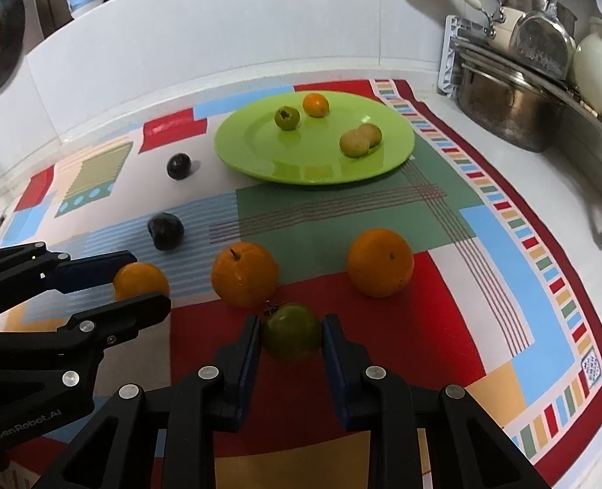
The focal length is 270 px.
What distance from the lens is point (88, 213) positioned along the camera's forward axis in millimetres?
242

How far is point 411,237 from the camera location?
7.63 inches

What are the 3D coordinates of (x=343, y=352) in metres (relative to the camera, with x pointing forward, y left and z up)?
(0.087, -0.015, -0.037)

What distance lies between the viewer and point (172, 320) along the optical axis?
16.0cm

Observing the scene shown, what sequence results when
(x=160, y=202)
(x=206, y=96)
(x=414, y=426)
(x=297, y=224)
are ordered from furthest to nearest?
1. (x=206, y=96)
2. (x=160, y=202)
3. (x=297, y=224)
4. (x=414, y=426)

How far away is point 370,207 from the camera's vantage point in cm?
21.5

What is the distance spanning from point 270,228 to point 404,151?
0.486ft

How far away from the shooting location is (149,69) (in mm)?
300

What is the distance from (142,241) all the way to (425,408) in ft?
0.765

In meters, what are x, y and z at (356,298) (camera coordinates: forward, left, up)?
(0.165, -0.035, -0.034)

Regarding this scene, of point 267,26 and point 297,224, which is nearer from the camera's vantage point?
point 297,224

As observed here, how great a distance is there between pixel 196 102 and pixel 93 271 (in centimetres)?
33.3

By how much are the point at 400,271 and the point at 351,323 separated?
0.042m

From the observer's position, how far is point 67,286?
0.349ft

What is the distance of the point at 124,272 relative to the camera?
12.4 centimetres

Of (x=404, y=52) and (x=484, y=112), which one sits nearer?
(x=484, y=112)

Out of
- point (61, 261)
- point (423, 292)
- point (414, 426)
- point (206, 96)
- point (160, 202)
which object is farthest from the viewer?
point (206, 96)

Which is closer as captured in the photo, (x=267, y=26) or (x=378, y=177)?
(x=378, y=177)

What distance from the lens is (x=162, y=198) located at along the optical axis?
24.2 centimetres

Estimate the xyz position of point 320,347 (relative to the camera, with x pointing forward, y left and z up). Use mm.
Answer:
(112, -9, -45)

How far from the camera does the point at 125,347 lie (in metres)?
0.146

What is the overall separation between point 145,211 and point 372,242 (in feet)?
0.698

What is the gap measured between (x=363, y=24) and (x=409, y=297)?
0.417 m
